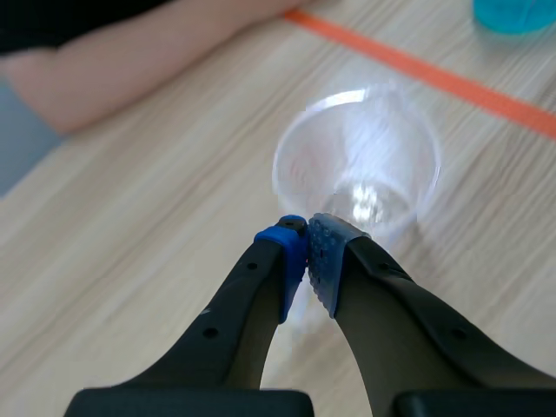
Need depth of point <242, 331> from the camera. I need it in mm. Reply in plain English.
Roughly 60 mm from the viewpoint.
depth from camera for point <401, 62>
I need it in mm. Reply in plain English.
320 mm.
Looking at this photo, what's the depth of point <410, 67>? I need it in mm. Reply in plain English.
About 315 mm.
